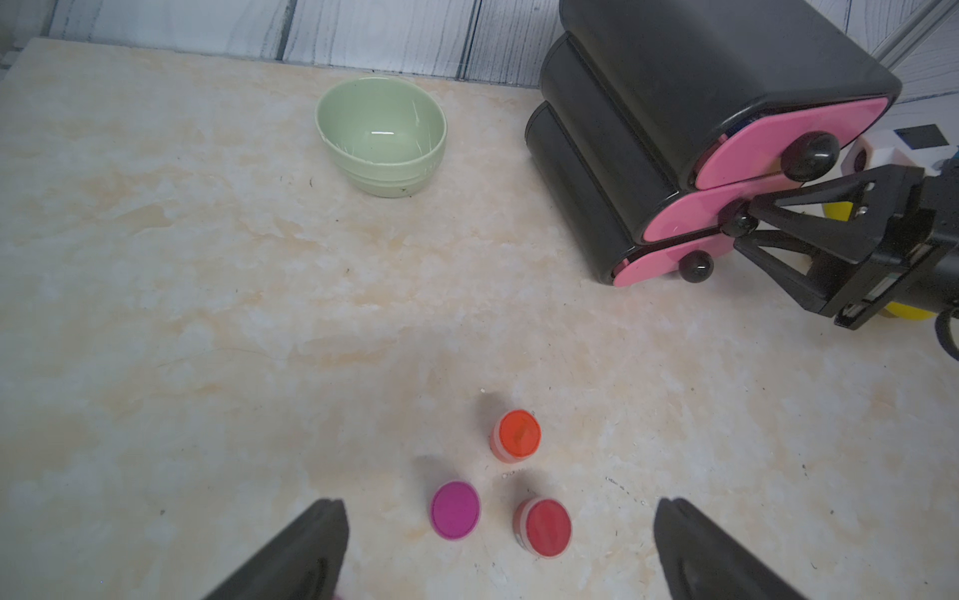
Could you tell me whether the orange can at (514, 438) would fit into a gap 5 cm wide?
(A) Yes (B) No
A
how far away is the orange can at (514, 438) from the camera in this shot
(A) 11 cm (B) 23 cm (C) 16 cm
B
